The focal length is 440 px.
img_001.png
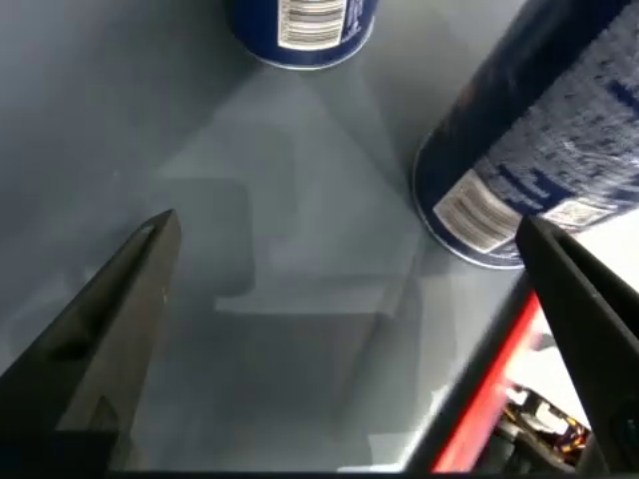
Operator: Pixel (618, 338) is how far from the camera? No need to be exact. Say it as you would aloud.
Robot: Eight centimetres.
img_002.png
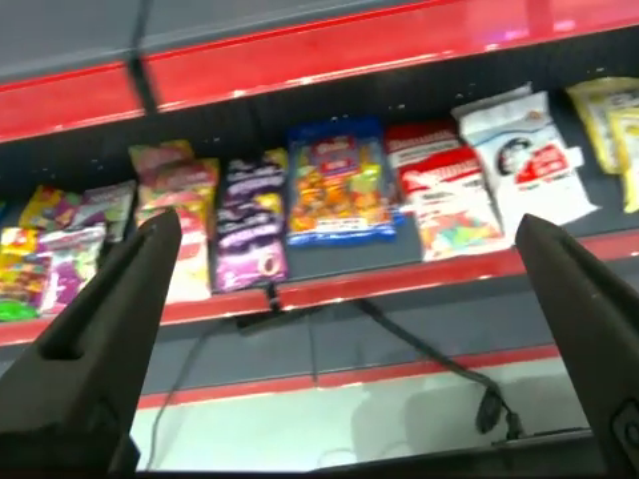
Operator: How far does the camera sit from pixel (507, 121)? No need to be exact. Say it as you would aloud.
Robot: Sixty-eight centimetres.
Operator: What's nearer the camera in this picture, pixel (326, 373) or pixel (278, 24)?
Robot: Pixel (278, 24).
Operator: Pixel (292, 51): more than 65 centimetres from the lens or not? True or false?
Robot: False.
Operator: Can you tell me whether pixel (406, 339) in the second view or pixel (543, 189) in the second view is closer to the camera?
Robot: Pixel (543, 189) in the second view.
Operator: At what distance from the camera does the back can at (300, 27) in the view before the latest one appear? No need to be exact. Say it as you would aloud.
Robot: Sixteen centimetres.
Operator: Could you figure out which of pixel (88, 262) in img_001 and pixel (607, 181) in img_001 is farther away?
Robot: Pixel (88, 262) in img_001.
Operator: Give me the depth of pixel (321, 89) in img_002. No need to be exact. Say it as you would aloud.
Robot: Seventy-two centimetres.
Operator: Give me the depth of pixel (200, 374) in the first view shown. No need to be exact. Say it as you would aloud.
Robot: Fifteen centimetres.
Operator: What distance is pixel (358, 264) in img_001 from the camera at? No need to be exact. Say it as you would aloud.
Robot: Seventeen centimetres.
